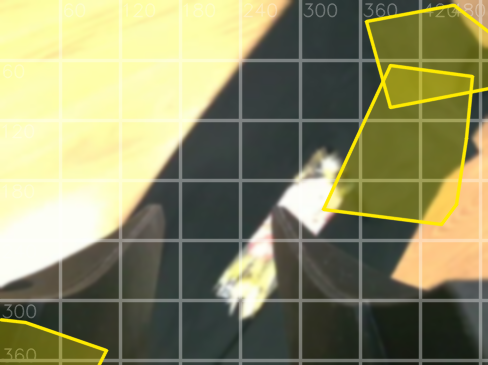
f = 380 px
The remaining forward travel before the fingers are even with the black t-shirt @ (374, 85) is 29.7 cm.
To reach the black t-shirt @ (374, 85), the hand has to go right.
